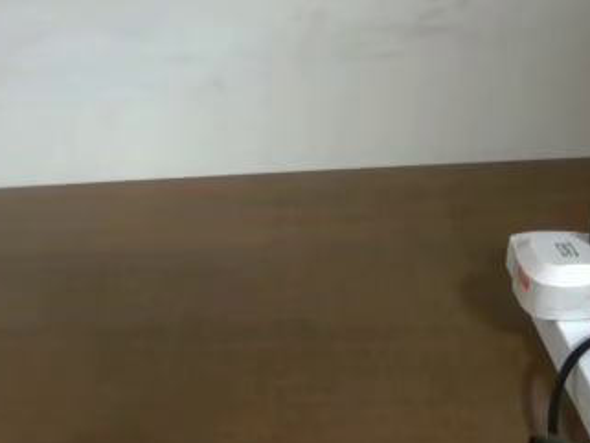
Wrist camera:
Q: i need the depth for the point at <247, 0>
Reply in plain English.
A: Close to 21.9 inches.
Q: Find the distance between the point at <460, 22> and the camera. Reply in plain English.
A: It's about 22.4 inches away.
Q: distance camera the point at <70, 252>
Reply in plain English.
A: Close to 19.9 inches.
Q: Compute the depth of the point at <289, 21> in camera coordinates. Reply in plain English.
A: 22.3 inches, roughly.
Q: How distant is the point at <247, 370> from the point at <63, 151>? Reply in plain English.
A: Around 15.0 inches, point to point.
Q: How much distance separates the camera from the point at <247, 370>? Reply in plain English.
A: 14.3 inches.
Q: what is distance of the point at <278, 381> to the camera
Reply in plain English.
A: 13.9 inches.
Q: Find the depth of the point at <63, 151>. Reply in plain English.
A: The depth is 24.6 inches.
